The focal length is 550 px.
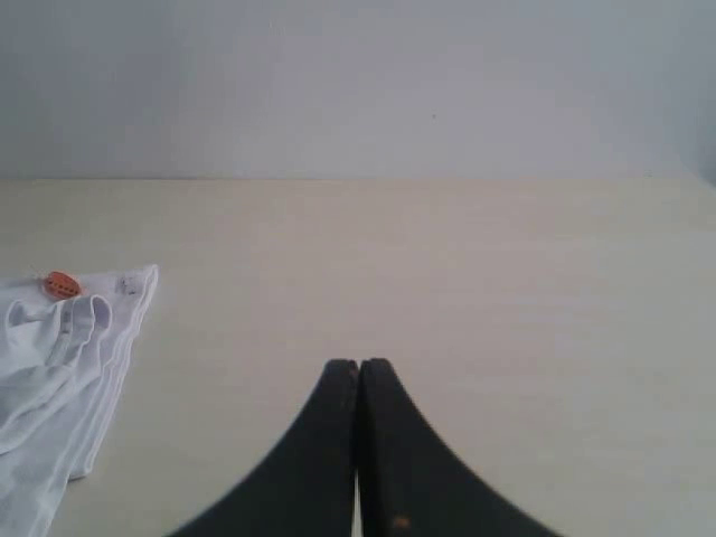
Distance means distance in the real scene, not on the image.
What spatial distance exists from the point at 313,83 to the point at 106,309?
322mm

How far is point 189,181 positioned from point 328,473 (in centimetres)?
64.5

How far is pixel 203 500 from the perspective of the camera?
311 mm

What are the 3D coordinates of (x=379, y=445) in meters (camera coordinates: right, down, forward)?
(0.003, 0.030, 0.083)

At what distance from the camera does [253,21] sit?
569mm

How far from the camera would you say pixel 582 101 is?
615 millimetres

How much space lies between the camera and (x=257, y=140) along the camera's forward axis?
657 mm

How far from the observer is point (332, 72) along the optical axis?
601mm

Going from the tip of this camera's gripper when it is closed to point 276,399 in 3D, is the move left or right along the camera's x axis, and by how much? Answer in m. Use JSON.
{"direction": "left", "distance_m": 0.053}

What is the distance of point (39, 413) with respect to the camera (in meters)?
0.360

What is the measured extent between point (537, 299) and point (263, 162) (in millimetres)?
369

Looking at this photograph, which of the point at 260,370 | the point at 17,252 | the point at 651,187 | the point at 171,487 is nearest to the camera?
the point at 171,487

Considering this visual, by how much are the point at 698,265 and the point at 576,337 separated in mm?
181

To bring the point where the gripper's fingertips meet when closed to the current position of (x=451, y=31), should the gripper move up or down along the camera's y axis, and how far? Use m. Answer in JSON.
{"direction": "up", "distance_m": 0.253}

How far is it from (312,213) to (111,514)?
368mm

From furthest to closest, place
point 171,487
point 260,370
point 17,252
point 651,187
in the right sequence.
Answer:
point 651,187
point 17,252
point 260,370
point 171,487

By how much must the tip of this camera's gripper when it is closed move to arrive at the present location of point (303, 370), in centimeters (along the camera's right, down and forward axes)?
(-3.7, 5.7, 27.7)

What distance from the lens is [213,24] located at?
0.571 metres

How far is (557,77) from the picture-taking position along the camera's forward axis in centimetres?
59.8

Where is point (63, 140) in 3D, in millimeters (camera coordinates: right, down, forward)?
(-345, -126, 656)

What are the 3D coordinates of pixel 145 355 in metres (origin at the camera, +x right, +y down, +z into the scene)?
(-0.156, 0.080, 0.410)

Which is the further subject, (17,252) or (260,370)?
(17,252)

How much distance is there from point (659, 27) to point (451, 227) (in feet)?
0.946

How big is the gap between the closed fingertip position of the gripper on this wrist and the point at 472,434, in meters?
0.256

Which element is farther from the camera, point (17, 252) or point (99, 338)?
point (17, 252)

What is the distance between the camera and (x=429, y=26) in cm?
56.7
